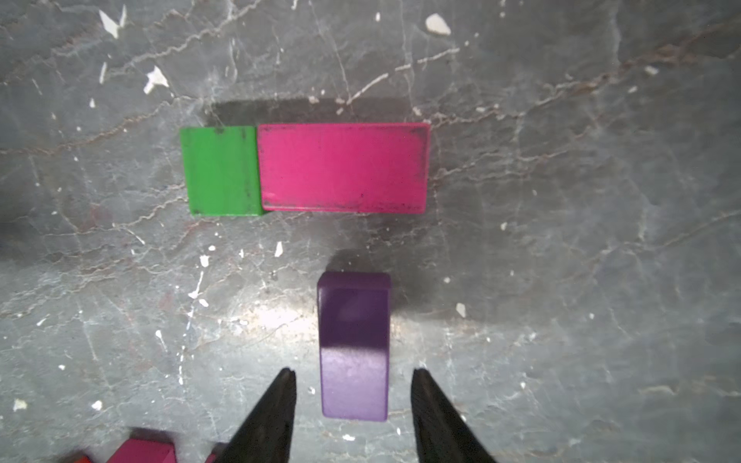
Operator: Would you say the end effector should go up or down, in its camera view, to point directly at the green block at pixel (220, 150)? Tell me briefly.
Robot: Head up to aim at the green block at pixel (220, 150).
Operator: Where along the depth axis is the small purple block at pixel (353, 296), counting from the camera? No need to be exact. Tell me briefly.
Robot: 4 in from the camera.
Operator: Please report the distance between the fingertips and the pink block at pixel (340, 168). No need to be exact. Tell me briefly.
Robot: Close to 3 in.
Operator: gripper axis vs the small purple block at pixel (353, 296): inside 0.5 in?
Robot: No.
Operator: Does reaching the green block at pixel (220, 150) mean moving the hand left or right? Tell me briefly.
Robot: The answer is left.
